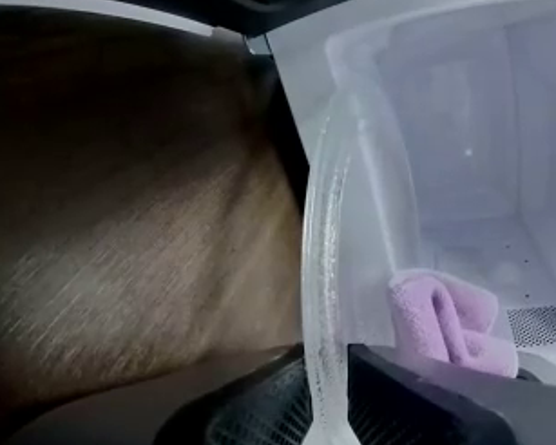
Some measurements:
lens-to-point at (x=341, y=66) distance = 134 millimeters.
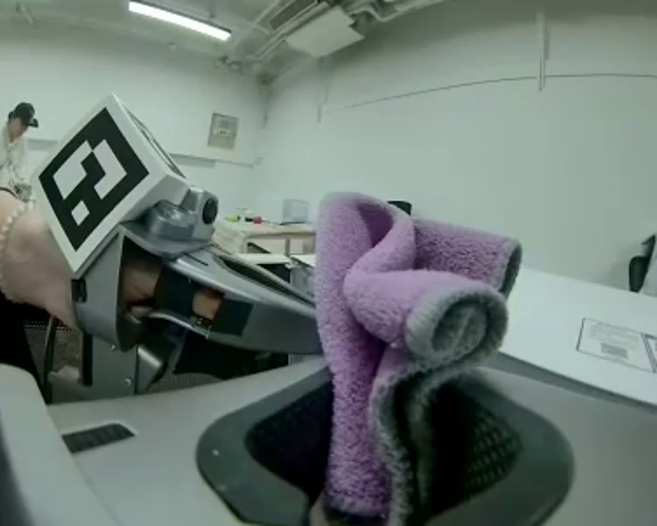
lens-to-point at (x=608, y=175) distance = 948 millimeters.
